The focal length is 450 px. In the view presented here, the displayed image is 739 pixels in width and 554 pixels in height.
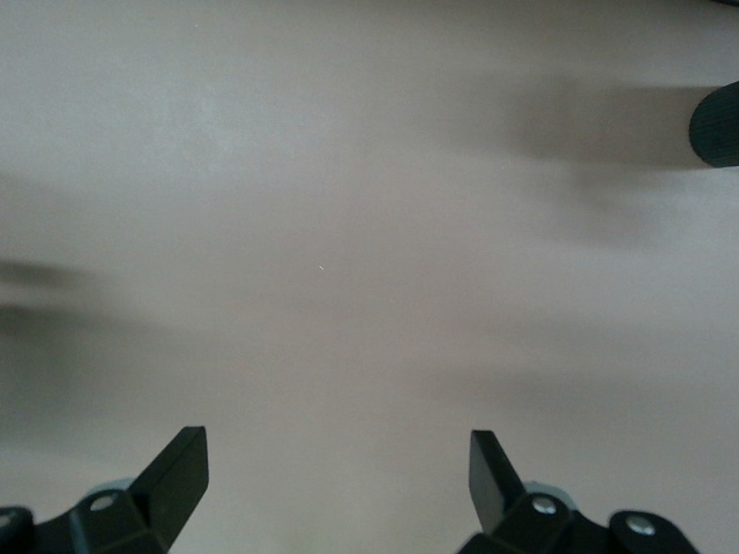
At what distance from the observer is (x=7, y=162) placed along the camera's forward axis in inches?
22.82

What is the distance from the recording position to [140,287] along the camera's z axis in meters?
0.602

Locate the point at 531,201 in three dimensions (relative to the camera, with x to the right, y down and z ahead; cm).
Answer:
(20.1, -9.8, 56.2)

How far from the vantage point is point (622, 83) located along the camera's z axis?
0.533 metres

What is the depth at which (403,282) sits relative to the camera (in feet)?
1.922

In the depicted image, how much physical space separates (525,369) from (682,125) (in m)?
0.359

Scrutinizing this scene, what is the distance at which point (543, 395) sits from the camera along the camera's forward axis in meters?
0.605

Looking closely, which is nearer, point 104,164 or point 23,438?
point 104,164

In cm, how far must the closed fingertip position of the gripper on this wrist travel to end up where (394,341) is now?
43.9

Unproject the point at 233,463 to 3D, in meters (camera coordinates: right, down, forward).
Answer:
(-0.200, 0.267, 0.641)

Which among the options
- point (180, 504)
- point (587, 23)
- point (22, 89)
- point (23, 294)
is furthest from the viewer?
point (23, 294)

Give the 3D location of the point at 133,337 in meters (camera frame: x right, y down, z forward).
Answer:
(-0.331, 0.081, 0.615)

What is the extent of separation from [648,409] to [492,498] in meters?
0.604

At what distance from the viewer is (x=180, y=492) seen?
0.422 feet

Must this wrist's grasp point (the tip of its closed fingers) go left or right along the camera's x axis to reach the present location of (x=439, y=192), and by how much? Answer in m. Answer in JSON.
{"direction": "right", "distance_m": 0.095}

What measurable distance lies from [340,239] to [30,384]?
0.494 m

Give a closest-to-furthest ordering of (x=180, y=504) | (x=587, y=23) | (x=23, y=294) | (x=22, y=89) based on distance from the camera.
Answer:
(x=180, y=504)
(x=587, y=23)
(x=22, y=89)
(x=23, y=294)

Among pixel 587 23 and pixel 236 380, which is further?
pixel 236 380

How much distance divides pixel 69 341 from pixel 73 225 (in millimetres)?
162

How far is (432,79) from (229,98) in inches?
9.95

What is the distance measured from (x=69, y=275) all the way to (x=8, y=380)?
18.8cm

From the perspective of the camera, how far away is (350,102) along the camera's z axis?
1.804ft

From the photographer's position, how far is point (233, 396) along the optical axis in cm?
62.4

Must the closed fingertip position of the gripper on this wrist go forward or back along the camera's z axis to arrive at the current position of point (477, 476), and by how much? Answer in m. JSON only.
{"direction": "back", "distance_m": 0.023}

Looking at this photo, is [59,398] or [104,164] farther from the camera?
[59,398]

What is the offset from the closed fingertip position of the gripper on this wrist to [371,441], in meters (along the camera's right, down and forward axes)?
(0.009, 0.169, 0.463)

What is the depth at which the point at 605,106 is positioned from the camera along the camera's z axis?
53.9 cm
